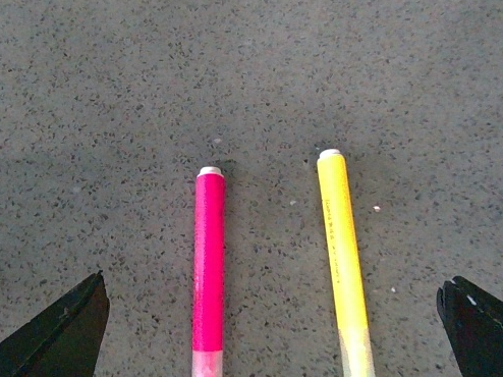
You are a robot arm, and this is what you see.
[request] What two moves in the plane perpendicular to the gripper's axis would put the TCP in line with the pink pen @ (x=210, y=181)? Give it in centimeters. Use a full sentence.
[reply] The alignment correction needed for the pink pen @ (x=210, y=181) in the gripper's frame is 2.0 cm left and 3.3 cm down.
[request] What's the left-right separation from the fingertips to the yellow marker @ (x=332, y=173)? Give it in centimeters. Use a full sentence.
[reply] Measured sideways from the fingers, the position of the yellow marker @ (x=332, y=173) is 4.6 cm right.
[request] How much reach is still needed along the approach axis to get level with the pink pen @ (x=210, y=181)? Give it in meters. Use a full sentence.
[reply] The pink pen @ (x=210, y=181) lies ahead of the gripper tips, along the gripper axis, by 0.117 m.
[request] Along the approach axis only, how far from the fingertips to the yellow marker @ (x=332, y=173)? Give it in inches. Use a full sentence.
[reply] Looking down the gripper's axis, the fingertips are behind the yellow marker @ (x=332, y=173) by 4.7 in.
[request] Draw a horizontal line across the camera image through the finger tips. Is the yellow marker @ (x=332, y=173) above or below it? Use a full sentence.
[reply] The yellow marker @ (x=332, y=173) appears above the finger tips in the camera image.
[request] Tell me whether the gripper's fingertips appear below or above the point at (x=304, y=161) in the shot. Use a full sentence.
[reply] In the shot, the gripper's fingertips are below the point at (x=304, y=161).
